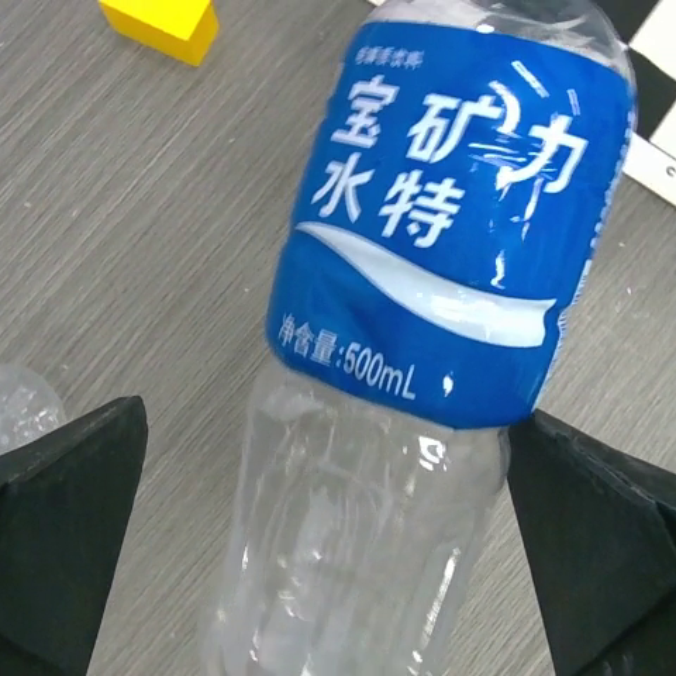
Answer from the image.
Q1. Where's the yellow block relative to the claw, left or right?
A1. left

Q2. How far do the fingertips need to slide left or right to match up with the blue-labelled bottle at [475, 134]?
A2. 1.1 inches right

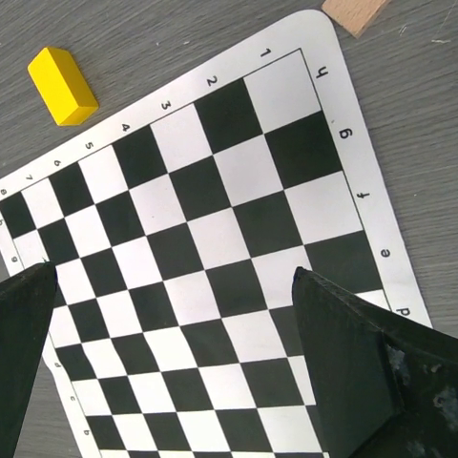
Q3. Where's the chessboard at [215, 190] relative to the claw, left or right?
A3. right

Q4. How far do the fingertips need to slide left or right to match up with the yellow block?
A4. 3.3 inches left

